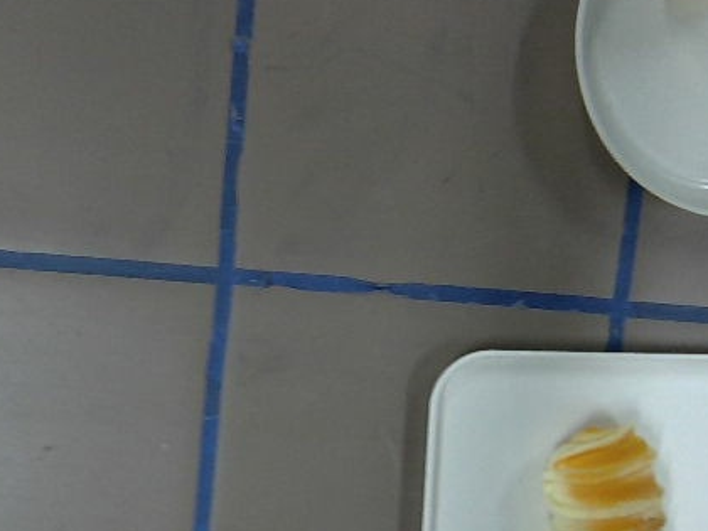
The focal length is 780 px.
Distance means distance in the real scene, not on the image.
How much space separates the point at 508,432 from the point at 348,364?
106 millimetres

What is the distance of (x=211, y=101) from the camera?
0.448 metres

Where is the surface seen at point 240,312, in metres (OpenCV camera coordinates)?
(-0.067, 0.028, 0.455)

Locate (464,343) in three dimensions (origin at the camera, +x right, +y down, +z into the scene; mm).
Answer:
(66, 47, 473)

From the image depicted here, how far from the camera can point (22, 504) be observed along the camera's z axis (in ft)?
1.457

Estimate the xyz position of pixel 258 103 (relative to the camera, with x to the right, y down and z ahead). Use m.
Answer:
(-0.055, -0.092, 0.451)

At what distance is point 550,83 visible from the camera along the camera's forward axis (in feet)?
1.549

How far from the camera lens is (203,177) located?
1.473 feet

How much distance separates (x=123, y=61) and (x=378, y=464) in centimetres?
27.7

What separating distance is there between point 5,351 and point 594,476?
34.4cm

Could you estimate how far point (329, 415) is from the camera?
1.525 feet

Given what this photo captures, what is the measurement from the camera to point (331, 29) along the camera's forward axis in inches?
17.89

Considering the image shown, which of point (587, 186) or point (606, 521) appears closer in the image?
point (606, 521)

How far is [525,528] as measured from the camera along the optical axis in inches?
18.99

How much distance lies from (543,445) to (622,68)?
0.745 ft

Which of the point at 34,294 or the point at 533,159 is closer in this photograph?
the point at 34,294

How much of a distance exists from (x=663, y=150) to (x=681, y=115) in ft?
0.076

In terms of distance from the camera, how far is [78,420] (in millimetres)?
446

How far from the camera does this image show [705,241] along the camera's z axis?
48.9 centimetres

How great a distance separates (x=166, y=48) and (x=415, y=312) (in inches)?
8.21

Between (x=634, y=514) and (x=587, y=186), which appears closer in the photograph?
(x=634, y=514)
